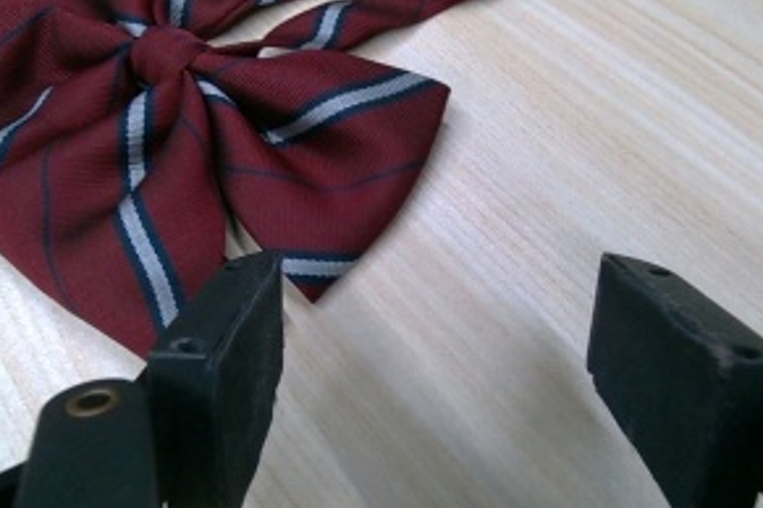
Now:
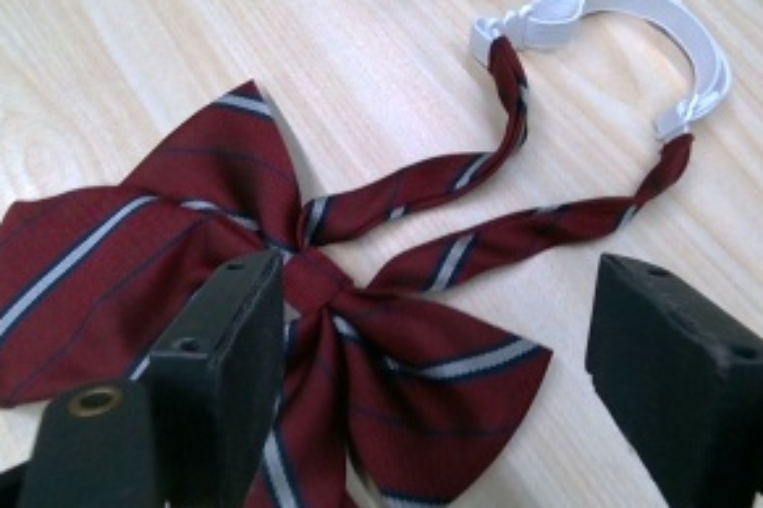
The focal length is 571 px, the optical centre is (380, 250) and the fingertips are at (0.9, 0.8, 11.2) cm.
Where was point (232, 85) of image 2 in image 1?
out of view
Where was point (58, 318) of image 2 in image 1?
out of view
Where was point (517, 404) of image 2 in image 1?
[417, 140]
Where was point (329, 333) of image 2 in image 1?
[193, 95]
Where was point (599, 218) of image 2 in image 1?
out of view
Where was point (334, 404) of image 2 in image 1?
[203, 165]
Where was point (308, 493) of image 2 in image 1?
[175, 251]
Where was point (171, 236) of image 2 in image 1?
[15, 26]
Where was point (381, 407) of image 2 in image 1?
[260, 162]
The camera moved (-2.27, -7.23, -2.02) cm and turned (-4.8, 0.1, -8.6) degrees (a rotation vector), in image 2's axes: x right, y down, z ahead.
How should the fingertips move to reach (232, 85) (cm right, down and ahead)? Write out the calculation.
Match in image 1: out of view, so can't triangulate
Estimated depth ~ 18.0 cm
Right of the camera = (x - centre x) * depth / focal length = (232 - 380) * 18.0 / 571 = -4.7 cm
Down from the camera = (y - centre y) * depth / focal length = (85 - 250) * 18.0 / 571 = -5.2 cm
From the fingertips = (right, down, depth) - fingertips = (-4.7, -5.2, 18.0) - (0.9, 0.8, 11.2) = (-5.6, -6.0, 6.8) cm
Would the fingertips close on that exact spot? no
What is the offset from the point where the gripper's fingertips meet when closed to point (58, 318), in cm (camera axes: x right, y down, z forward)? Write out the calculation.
Match in image 1: out of view, so can't triangulate
Estimated depth ~ 14.0 cm
Right of the camera = (x - centre x) * depth / focal length = (58 - 380) * 14.0 / 571 = -7.9 cm
Down from the camera = (y - centre y) * depth / focal length = (318 - 250) * 14.0 / 571 = 1.7 cm
From the fingertips = (right, down, depth) - fingertips = (-7.9, 1.7, 14.0) - (0.9, 0.8, 11.2) = (-8.8, 0.9, 2.8) cm
Would the fingertips close on that exact spot? no
